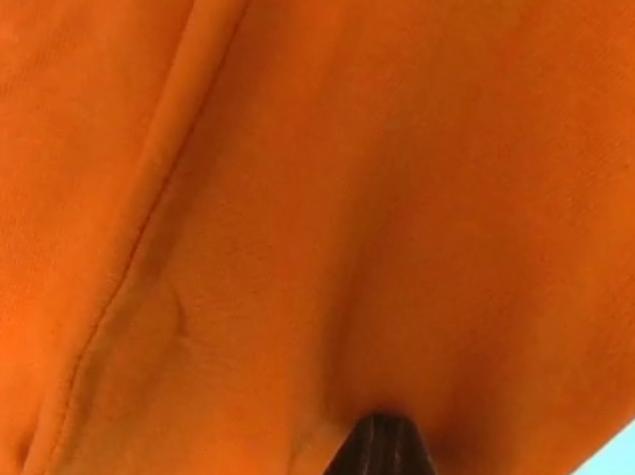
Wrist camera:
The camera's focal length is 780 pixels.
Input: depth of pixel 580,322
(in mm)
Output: ~122 millimeters
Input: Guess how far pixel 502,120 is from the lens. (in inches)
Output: ~4.5 inches
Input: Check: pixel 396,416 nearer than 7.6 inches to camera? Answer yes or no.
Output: yes
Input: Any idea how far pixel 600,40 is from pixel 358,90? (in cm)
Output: ~3.4 centimeters
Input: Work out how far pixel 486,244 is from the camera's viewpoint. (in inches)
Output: ~4.8 inches
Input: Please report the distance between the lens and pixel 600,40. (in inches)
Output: ~4.2 inches
